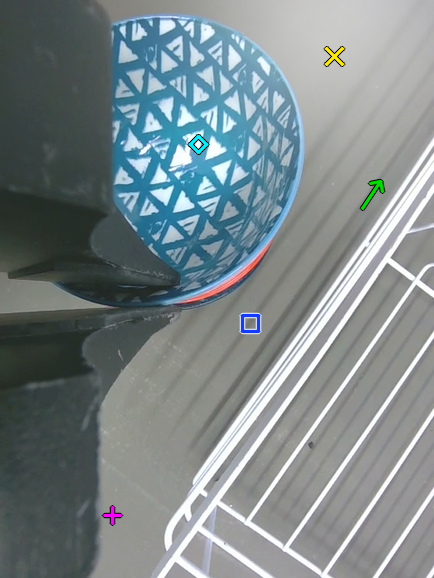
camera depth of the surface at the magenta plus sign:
23.9 cm
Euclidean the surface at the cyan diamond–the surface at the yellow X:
16.0 cm
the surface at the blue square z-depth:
24.9 cm
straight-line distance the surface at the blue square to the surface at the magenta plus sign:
16.2 cm
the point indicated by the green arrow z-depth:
25.7 cm
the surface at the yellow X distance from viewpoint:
26.0 cm
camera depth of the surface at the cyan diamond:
18.3 cm
